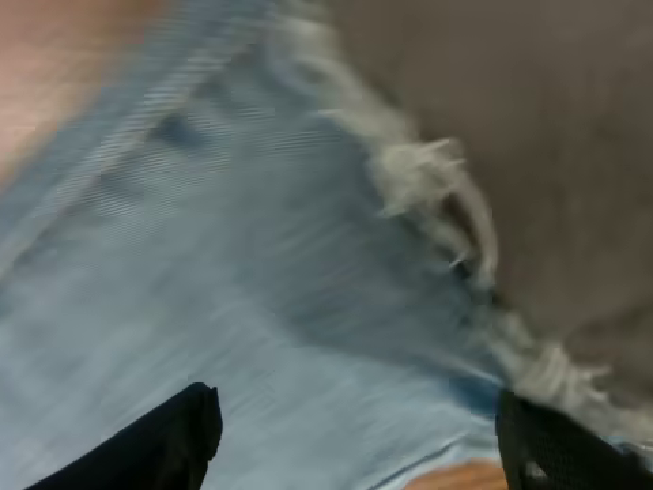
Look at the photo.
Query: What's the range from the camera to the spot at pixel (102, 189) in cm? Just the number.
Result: 10.2
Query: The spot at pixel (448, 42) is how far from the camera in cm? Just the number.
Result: 7.6
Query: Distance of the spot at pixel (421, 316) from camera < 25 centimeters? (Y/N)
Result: Y
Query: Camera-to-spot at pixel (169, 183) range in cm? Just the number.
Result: 9.9
